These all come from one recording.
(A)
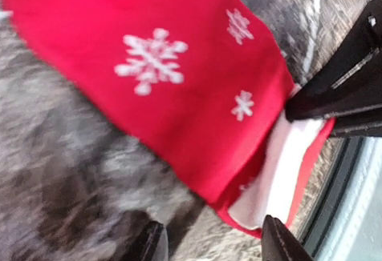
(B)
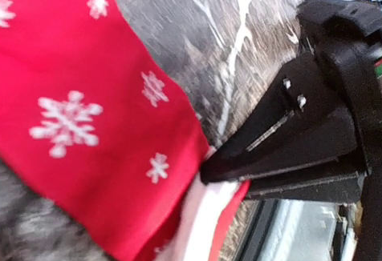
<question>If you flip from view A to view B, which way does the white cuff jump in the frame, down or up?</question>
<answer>Down</answer>
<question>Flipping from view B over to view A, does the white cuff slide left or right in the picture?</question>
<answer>Right</answer>
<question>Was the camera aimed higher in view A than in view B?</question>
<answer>No</answer>
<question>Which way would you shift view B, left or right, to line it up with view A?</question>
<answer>Right</answer>
